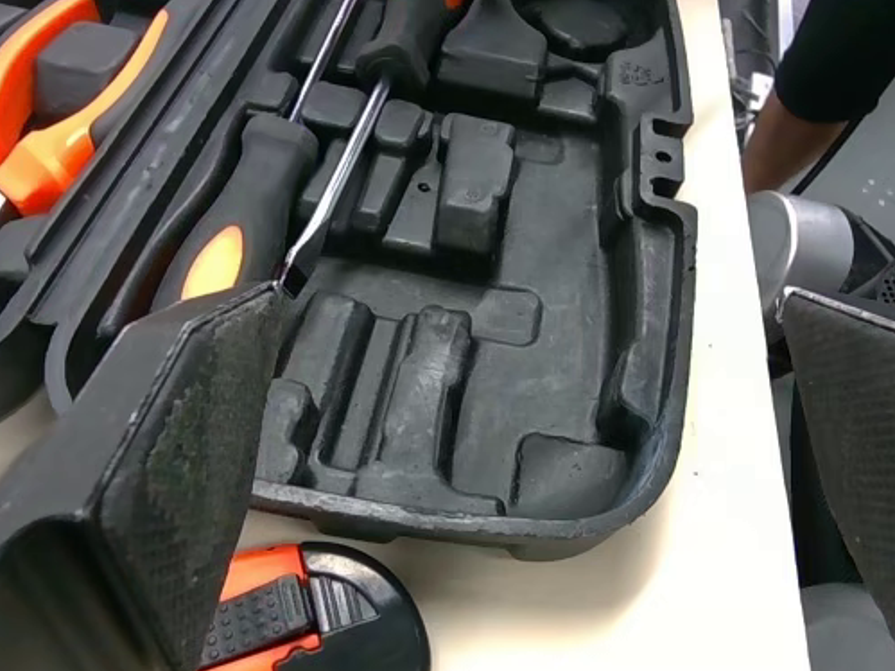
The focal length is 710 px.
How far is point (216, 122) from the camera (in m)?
0.204
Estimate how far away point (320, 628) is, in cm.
14.6
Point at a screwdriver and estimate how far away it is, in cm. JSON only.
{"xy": [235, 243], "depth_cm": 18.1}
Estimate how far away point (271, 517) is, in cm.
17.2
